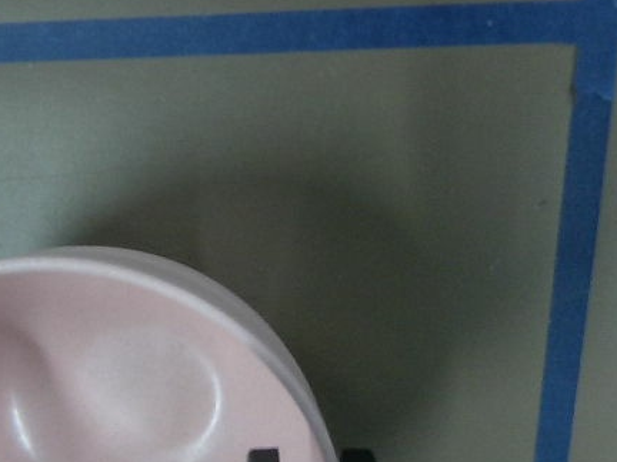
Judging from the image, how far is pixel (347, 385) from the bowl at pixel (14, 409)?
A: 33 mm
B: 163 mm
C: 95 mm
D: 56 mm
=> C
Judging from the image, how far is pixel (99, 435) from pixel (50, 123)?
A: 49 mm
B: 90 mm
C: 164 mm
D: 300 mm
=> B
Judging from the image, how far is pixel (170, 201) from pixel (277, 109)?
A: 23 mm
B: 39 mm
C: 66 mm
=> B
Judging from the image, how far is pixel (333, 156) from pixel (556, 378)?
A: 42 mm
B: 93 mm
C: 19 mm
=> B
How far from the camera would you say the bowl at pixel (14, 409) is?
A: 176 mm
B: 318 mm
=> A
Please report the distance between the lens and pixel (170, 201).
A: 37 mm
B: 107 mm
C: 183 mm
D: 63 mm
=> C
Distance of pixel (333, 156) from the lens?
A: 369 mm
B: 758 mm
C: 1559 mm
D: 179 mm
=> D
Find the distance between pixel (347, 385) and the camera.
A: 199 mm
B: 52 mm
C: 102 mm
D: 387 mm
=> A
